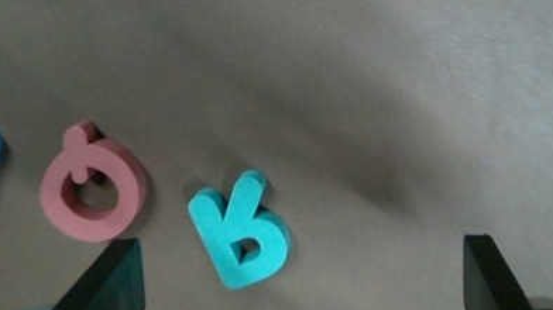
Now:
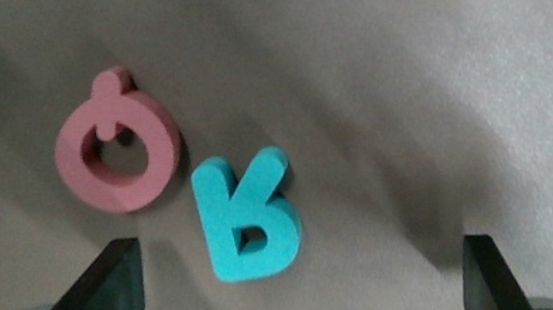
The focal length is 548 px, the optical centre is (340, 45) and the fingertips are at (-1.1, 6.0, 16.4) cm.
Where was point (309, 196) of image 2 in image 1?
[288, 203]
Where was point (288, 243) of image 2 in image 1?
[278, 246]
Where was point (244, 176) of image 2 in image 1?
[231, 199]
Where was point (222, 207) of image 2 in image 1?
[217, 228]
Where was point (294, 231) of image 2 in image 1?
[281, 236]
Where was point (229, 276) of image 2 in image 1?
[234, 283]
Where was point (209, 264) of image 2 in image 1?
[218, 277]
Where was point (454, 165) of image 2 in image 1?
[404, 155]
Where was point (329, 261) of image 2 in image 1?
[317, 255]
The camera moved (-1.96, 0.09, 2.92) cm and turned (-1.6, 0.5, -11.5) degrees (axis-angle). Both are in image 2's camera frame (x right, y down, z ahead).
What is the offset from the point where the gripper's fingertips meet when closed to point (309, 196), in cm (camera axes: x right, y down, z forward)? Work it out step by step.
In image 1: (288, 203)
Lens distortion: small
Without the rotation = (288, 203) rotated by (1.6, -0.5, 11.5) degrees = (255, 173)
Disparity in x = 255 - 309 = -54 px
Pixels from centre = 255 - 340 = -85 px
Depth = (focal length × move right - pixels from centre × move ahead) / disparity = (548 × (-1.96) - (-85) × 2.92) / (-54) = (-1074.08 - (-248.2)) / (-54) = -825.88 / (-54) = 15.3 cm
Right of the camera = (x - centre x) × depth / focal length = (309 - 340) × 15.3 / 548 = -0.9 cm
Down from the camera = (y - centre y) × depth / focal length = (196 - 45) × 15.3 / 548 = 4.2 cm
Offset = (right, down, depth) - fingertips = (-0.9, 4.2, 15.3) - (-1.1, 6.0, 16.4) = (0.2, -1.8, -1.1) cm
Between the fingers? no
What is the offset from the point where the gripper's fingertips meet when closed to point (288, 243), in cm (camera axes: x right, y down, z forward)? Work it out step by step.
In image 1: (278, 246)
Lens distortion: small
Without the rotation = (278, 246) rotated by (1.6, -0.5, 11.5) degrees = (237, 212)
Disparity in x = 237 - 288 = -51 px
Pixels from centre = 237 - 340 = -103 px
Depth = (focal length × move right - pixels from centre × move ahead) / disparity = (548 × (-1.96) - (-103) × 2.92) / (-51) = (-1074.08 - (-300.76)) / (-51) = -773.32 / (-51) = 15.2 cm
Right of the camera = (x - centre x) × depth / focal length = (288 - 340) × 15.2 / 548 = -1.4 cm
Down from the camera = (y - centre y) × depth / focal length = (243 - 45) × 15.2 / 548 = 5.5 cm
Offset = (right, down, depth) - fingertips = (-1.4, 5.5, 15.2) - (-1.1, 6.0, 16.4) = (-0.3, -0.5, -1.2) cm
Between the fingers? yes
